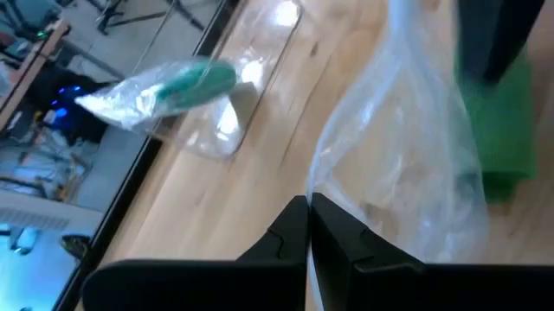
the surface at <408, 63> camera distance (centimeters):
24.0
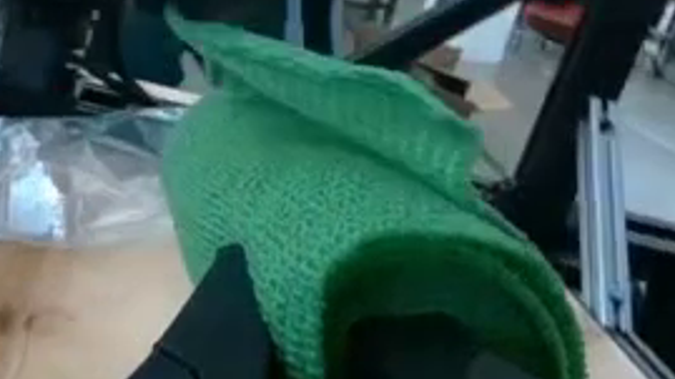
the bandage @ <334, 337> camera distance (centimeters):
8.4
